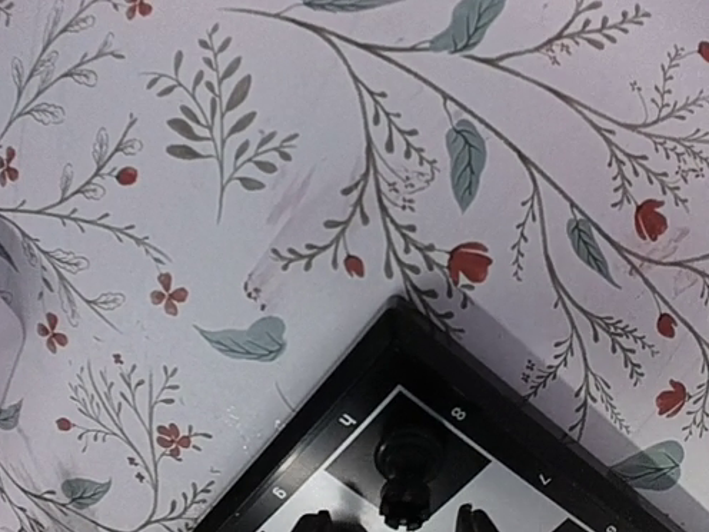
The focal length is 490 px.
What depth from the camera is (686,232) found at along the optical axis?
115mm

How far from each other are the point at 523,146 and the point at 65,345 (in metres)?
0.16

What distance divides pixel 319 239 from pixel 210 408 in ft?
0.21

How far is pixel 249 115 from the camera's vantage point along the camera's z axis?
12.9 cm

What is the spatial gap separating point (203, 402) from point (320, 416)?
0.148 feet

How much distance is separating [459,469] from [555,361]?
0.04 meters

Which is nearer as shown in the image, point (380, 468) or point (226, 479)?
point (380, 468)

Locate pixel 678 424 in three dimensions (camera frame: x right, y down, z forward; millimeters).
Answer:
(100, 49, 123)

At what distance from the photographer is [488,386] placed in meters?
0.11

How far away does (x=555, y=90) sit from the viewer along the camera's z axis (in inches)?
4.57

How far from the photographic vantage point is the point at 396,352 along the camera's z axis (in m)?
0.12

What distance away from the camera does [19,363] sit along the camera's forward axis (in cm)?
15.5

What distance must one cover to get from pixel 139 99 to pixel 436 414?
0.12 m

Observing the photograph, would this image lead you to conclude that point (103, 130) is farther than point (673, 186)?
Yes

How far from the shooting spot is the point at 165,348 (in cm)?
14.3

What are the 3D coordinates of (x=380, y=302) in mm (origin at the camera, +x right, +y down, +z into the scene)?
(7, 10, 131)

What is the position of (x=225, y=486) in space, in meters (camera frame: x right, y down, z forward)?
(-0.044, 0.073, 0.148)

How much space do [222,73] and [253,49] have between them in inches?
0.44

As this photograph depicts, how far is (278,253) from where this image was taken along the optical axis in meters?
0.13

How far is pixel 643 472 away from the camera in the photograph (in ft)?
0.41

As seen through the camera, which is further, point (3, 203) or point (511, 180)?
point (3, 203)
